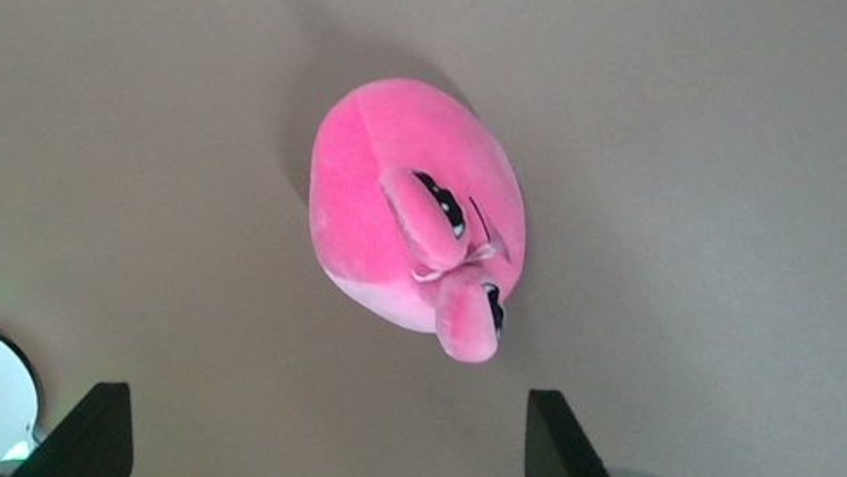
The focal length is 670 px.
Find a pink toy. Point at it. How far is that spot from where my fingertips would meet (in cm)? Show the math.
Where the fingertips would meet: at (329, 429), depth ≈ 16.4 cm
Pink toy: at (413, 190), depth ≈ 36.8 cm
Forward = object depth - fingertip depth = 36.8 - 16.4 = 20.4 cm
Right of the fingertips ≈ 3.4 cm
Down from the fingertips ≈ -5.4 cm
Straight-line distance = √(forward² + right² + down²) = √(20.4² + 3.4² + (-5.4)²) = 21.4 cm
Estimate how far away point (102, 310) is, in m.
0.624
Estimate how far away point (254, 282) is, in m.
0.591
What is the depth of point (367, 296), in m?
0.443
